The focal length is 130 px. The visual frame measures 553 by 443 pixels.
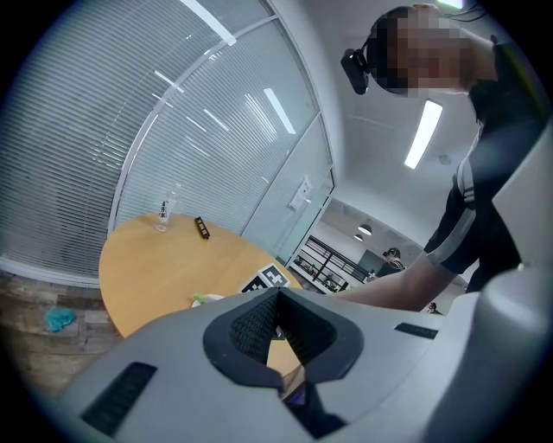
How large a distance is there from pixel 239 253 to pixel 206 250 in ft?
0.734

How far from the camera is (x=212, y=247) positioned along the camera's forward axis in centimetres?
64.8

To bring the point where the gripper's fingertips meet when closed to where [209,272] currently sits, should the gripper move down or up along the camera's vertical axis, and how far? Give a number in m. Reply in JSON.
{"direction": "down", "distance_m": 0.149}

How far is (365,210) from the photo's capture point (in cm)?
291.2

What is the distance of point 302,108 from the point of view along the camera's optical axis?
1.107 meters

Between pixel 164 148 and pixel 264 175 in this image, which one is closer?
pixel 164 148

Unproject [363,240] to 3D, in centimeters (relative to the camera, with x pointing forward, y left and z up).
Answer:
(423.7, -311.6, -68.5)

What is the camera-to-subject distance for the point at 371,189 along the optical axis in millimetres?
2950

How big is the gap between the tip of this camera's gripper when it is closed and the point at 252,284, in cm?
16.2

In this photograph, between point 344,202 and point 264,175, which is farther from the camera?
point 344,202

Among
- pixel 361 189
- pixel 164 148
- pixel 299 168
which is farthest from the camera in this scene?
pixel 361 189

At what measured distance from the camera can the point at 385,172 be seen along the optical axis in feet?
8.540

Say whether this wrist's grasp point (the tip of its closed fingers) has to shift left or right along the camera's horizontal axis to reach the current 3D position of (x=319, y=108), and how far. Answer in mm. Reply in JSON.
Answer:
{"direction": "right", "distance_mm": 491}

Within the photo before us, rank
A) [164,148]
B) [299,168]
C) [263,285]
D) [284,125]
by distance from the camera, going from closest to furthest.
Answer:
1. [263,285]
2. [164,148]
3. [284,125]
4. [299,168]

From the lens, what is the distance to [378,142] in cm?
200.5

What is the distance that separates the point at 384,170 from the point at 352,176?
84.0 cm

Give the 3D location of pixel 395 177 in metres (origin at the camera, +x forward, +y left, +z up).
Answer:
(2.477, -2.884, 1.069)

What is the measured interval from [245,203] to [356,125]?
259.9 centimetres

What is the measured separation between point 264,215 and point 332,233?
392.8cm

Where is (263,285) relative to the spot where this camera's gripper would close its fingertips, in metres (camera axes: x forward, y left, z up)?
(0.131, 0.036, -0.072)

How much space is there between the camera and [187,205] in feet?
2.640

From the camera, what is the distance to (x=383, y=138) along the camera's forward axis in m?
1.828

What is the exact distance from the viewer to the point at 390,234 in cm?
386.2

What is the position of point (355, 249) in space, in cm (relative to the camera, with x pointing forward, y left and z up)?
(428.2, -282.6, -102.9)

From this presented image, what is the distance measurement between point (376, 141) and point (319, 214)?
2.065m

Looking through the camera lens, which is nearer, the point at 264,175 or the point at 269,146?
the point at 269,146

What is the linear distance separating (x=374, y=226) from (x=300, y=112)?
4647mm
